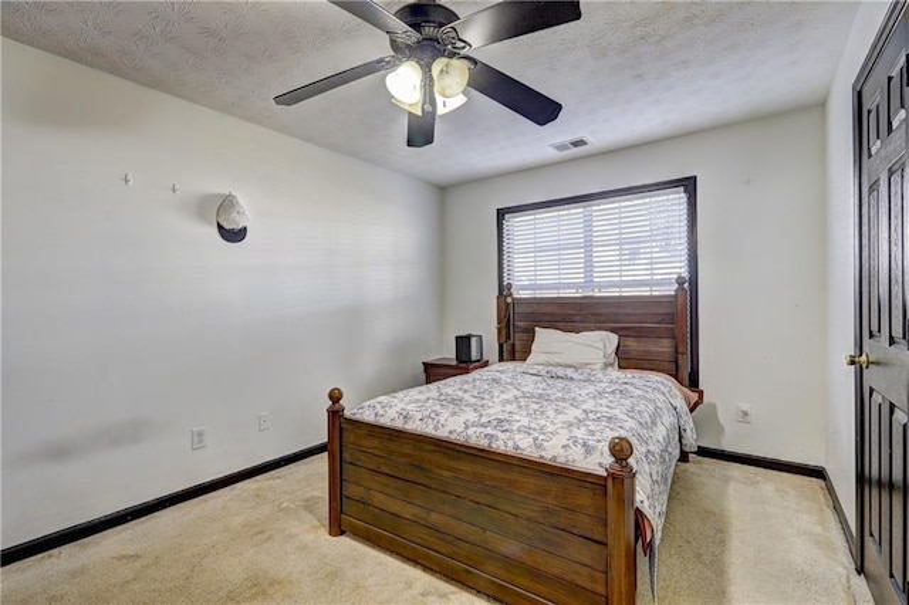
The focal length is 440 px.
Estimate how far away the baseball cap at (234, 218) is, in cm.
285.9
